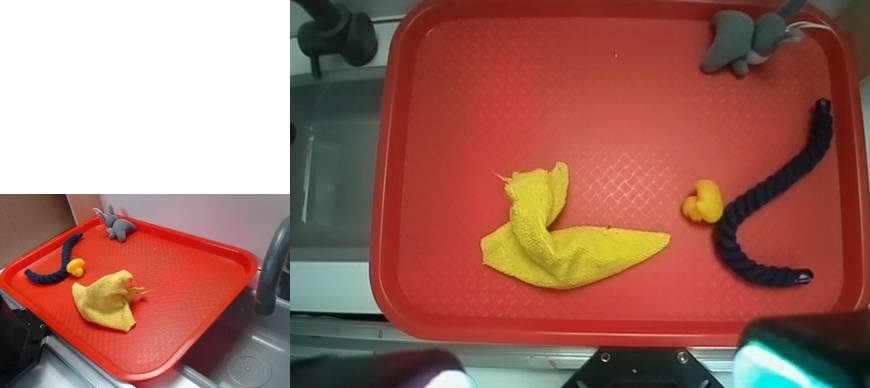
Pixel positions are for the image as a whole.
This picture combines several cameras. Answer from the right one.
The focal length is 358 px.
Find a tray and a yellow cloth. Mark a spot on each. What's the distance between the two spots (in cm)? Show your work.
Tray: pixel (627, 111), depth ~ 29.8 cm
Yellow cloth: pixel (557, 240), depth ~ 25.8 cm
Difference in the image plane ~ 12.2 cm
Depth difference = 29.8 - 25.8 = 4.0 cm
Distance = sqrt(difference in the image plane**2 + depth difference**2) = sqrt(12.2**2 + 4.0**2) = 12.8 cm
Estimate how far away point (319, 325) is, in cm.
27.9
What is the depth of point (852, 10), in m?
0.29
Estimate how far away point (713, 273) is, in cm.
28.6
